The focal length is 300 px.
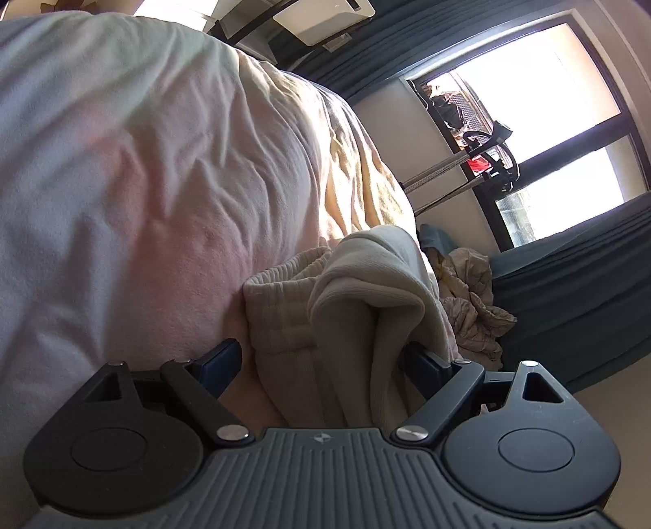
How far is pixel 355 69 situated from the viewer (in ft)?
4.702

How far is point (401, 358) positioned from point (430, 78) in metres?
1.951

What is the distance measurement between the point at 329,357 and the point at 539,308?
6.230ft

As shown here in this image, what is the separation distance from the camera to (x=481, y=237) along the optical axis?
1594 millimetres

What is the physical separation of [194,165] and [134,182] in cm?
4.7

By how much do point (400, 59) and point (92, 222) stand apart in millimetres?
1741

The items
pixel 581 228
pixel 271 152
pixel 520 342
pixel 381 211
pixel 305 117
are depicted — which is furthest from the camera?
pixel 520 342

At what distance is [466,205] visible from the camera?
1.579m

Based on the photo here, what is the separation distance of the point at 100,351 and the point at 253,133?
0.205 metres

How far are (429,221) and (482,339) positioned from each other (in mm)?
735

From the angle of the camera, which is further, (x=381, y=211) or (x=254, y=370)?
(x=381, y=211)

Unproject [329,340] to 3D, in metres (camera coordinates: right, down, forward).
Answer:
(0.003, 0.030, 0.131)

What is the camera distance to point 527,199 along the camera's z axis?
5.055ft

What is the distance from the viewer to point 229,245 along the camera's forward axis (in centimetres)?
17.1

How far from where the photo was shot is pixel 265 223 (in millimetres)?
203

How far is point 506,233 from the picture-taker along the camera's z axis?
1581 millimetres

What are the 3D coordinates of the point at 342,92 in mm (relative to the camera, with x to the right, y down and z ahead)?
(117, -1014, 1509)

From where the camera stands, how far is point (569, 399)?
0.060m

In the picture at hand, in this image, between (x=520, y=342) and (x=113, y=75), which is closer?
(x=113, y=75)

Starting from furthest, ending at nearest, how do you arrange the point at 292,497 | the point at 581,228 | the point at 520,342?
the point at 520,342 → the point at 581,228 → the point at 292,497

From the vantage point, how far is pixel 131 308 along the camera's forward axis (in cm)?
11.6

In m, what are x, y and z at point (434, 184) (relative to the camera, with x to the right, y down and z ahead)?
(0.627, -0.490, 1.578)

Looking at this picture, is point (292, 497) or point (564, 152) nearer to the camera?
point (292, 497)
